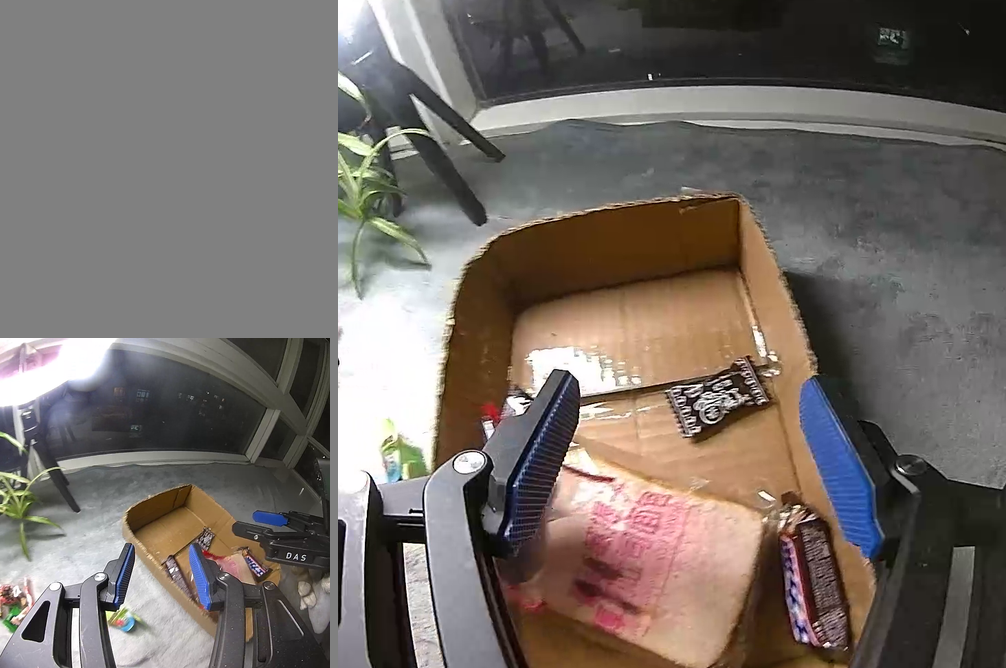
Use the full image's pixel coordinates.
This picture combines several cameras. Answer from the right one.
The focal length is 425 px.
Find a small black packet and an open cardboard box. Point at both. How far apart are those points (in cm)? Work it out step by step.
Small black packet: at (719, 397), depth ≈ 21.7 cm
Open cardboard box: at (616, 242), depth ≈ 25.5 cm
Difference in the image plane ≈ 10.3 cm
Depth difference = 25.5 − 21.7 = 3.8 cm
Total distance = √(difference in the image plane² + depth difference²) = √(10.3² + 3.8²) = 11.0 cm
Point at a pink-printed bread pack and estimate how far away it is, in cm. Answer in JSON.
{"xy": [664, 559], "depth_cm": 14.2}
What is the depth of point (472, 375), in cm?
20.6
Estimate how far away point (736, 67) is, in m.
0.386
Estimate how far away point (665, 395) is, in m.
0.228
